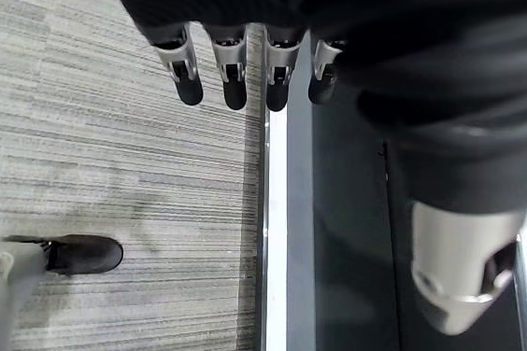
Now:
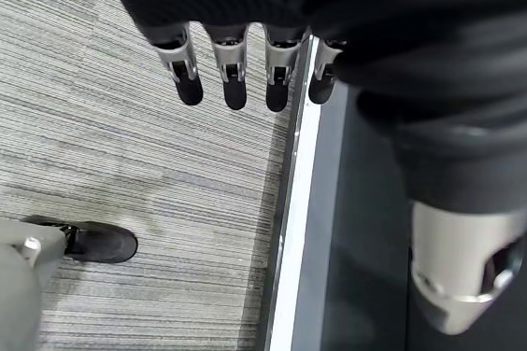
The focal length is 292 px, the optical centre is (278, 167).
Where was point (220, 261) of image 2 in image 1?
[209, 256]
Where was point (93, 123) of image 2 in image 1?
[60, 136]
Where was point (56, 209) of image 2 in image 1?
[34, 227]
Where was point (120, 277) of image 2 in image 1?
[109, 286]
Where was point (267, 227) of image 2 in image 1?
[252, 216]
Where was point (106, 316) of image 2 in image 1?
[100, 326]
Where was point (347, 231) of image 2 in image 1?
[328, 210]
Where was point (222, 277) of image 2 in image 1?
[214, 271]
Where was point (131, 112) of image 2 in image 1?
[97, 120]
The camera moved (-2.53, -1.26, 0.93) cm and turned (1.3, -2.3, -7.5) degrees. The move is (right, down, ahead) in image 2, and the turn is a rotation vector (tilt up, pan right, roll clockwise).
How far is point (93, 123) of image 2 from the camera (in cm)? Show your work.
Match in image 1: (60, 136)
Lens distortion: small
With the camera's turn undone = (60, 136) rotated by (-1.3, 2.3, 7.5) degrees = (84, 117)
Parallax in x = 84 - 93 = -9 px, too small to triangulate
Depth by eye ≈ 58.2 cm
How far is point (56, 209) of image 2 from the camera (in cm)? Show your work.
Match in image 1: (34, 227)
Lens distortion: small
With the camera's turn undone = (34, 227) rotated by (-1.3, 2.3, 7.5) degrees = (47, 201)
Parallax in x = 47 - 56 = -9 px, too small to triangulate
Depth by eye ≈ 53.4 cm
